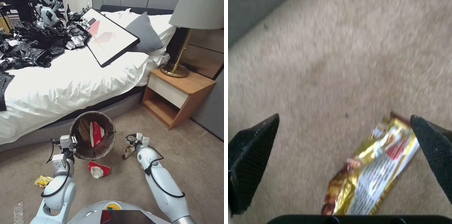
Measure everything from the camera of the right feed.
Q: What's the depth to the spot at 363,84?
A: approximately 9.6 in
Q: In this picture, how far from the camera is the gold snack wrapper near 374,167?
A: approximately 7.6 in
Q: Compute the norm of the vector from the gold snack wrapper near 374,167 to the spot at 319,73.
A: approximately 5.7 in
